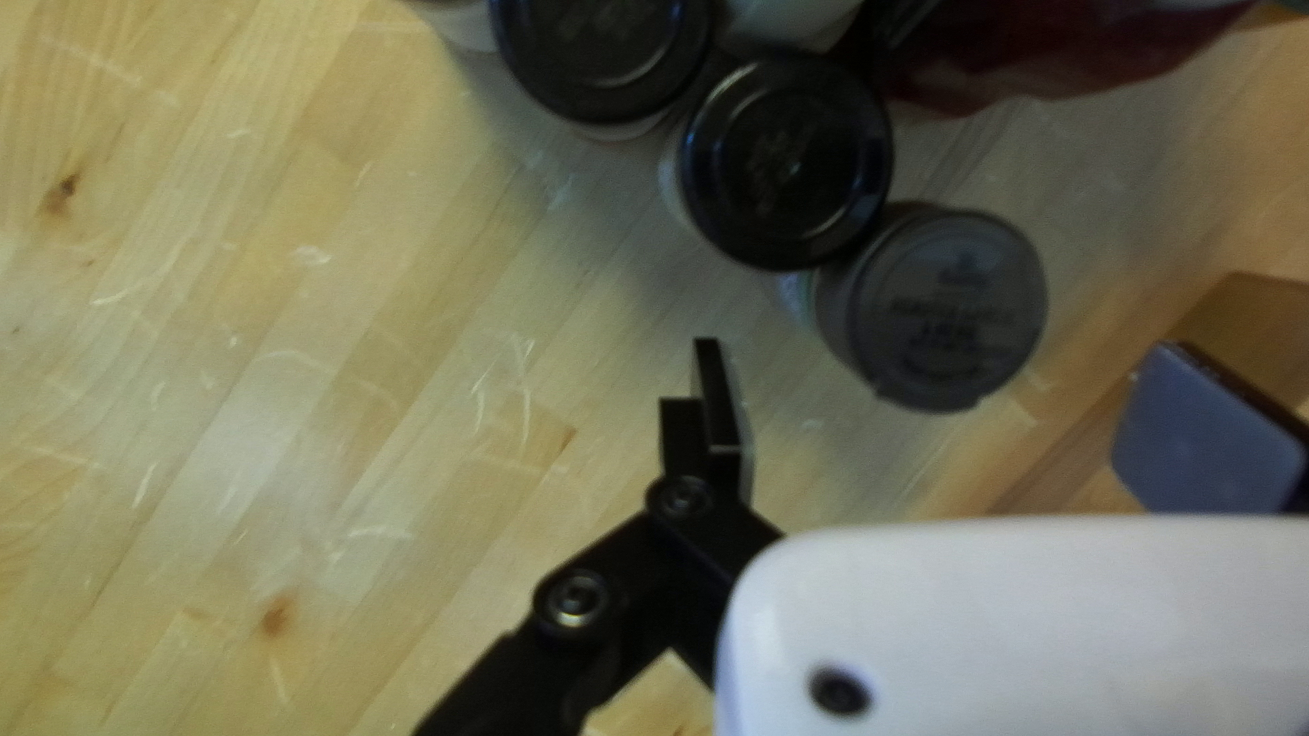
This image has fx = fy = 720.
Input: From the camera, how far is the grey-capped jar at 943,311? Answer in a sentence.
Output: Along the camera's viewing axis, the grey-capped jar at 943,311 is 5.9 inches out.
Input: Looking at the picture, what's the actual width of the grey-capped jar at 943,311? Answer in a sentence.
Output: A grasp on the grey-capped jar at 943,311 requires a jaw opening of about 1.7 inches.
